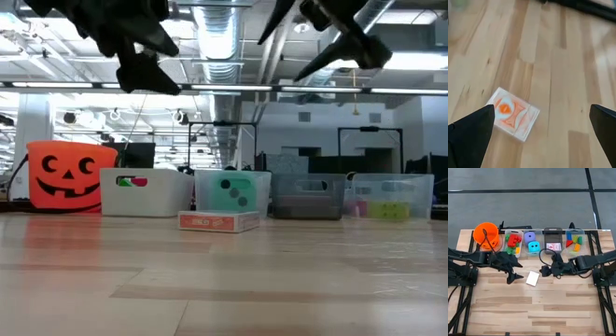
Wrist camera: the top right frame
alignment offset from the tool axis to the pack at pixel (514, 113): Left by 4.1 cm; down by 8.5 cm.
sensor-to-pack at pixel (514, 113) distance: 27.2 cm.
